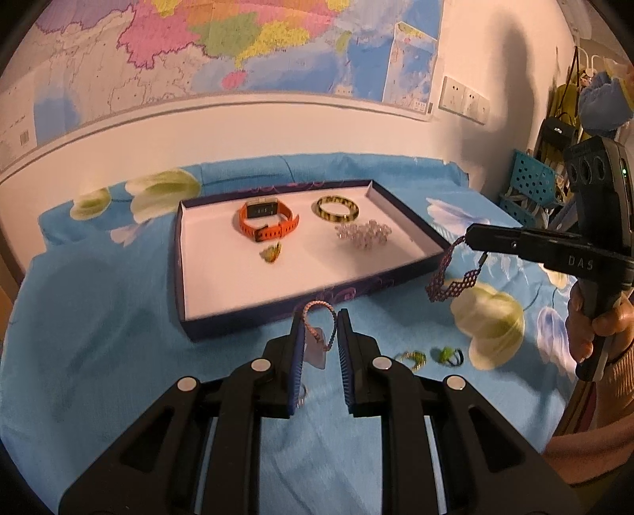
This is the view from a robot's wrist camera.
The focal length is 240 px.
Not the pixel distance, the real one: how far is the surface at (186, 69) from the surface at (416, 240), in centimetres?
about 40.9 centimetres
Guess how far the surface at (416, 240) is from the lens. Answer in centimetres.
about 31.6 centimetres
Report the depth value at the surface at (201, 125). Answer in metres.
about 0.297 metres
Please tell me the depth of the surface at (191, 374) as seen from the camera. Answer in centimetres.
about 14.9 centimetres
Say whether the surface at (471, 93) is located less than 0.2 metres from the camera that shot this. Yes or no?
no
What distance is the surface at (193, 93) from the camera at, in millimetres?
about 258 millimetres
